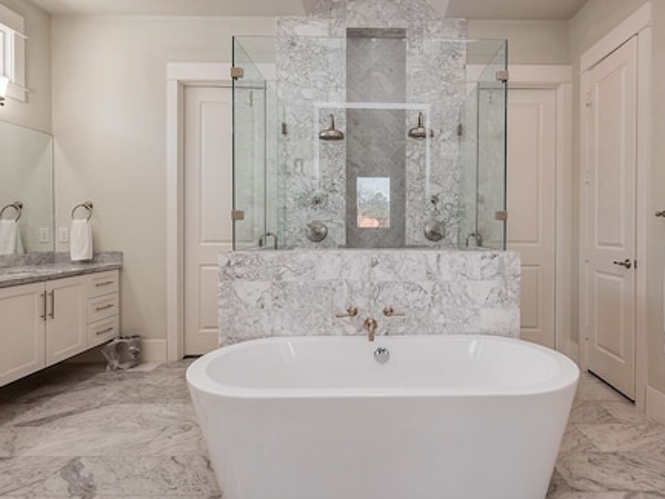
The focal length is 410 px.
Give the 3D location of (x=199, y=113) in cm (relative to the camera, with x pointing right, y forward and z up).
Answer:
(-98, 322, 104)

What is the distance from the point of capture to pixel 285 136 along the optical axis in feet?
7.44

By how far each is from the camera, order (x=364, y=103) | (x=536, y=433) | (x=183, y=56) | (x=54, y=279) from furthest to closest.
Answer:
(x=183, y=56) → (x=54, y=279) → (x=364, y=103) → (x=536, y=433)

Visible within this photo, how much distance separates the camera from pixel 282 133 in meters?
2.27

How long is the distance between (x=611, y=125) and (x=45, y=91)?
3895 millimetres

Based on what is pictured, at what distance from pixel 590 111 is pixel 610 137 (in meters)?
0.32

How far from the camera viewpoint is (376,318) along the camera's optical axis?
1.90 metres

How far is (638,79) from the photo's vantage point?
78.8 inches

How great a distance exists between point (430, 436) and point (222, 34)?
3061 millimetres

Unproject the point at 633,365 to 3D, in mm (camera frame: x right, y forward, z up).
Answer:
(1705, 2096, -657)

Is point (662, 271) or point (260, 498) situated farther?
point (662, 271)

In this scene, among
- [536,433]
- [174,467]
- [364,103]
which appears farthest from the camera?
[364,103]

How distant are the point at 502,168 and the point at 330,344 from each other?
1250 millimetres

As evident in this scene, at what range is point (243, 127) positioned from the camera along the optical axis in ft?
7.17

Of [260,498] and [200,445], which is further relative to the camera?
[200,445]

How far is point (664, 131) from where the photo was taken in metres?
1.83

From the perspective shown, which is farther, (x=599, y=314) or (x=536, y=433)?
(x=599, y=314)

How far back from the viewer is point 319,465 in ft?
4.19

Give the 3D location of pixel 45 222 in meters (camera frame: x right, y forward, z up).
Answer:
(-2.00, 3.19, 0.20)

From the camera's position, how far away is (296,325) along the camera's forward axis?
1.94 meters

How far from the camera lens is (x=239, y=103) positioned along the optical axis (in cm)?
217

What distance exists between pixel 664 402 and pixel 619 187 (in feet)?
3.94

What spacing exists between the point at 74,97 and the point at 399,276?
2.85 meters
